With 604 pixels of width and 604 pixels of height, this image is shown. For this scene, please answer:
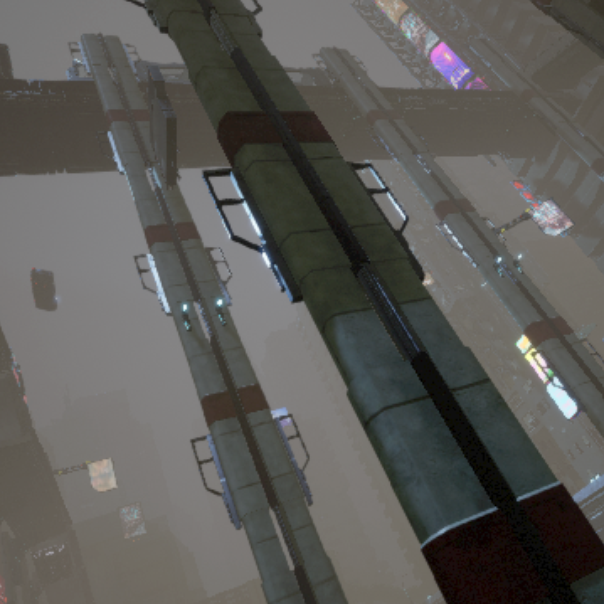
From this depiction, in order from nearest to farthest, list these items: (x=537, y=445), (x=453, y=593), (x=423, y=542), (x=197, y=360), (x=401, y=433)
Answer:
(x=453, y=593)
(x=423, y=542)
(x=401, y=433)
(x=197, y=360)
(x=537, y=445)

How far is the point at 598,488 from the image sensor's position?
123 ft

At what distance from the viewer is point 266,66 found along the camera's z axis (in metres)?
13.2

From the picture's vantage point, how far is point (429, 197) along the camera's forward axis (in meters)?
30.5

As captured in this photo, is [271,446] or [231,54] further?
[271,446]

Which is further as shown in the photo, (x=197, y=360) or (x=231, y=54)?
(x=197, y=360)

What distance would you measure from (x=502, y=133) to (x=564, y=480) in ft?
132

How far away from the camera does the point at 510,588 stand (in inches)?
226

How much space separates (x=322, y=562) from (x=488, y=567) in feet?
36.1

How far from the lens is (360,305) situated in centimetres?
852

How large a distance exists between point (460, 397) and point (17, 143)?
33.4 metres

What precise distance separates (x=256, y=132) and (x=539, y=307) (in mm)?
19184

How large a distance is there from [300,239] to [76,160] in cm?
3044

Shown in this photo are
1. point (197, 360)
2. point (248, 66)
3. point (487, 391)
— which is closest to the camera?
point (487, 391)

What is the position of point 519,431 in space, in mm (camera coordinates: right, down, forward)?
(3119, 1864, 7308)

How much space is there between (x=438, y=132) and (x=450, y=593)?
1688 inches

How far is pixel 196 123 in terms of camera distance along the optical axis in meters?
36.4

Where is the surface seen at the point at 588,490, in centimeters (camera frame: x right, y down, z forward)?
(2221, 1461, 3870)

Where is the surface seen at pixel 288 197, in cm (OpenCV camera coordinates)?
(-19, -182, 997)

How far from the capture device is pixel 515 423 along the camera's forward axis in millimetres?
7399

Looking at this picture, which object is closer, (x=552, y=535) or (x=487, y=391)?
(x=552, y=535)

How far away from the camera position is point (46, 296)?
49.7 meters

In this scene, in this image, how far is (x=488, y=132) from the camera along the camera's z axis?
46.3 metres
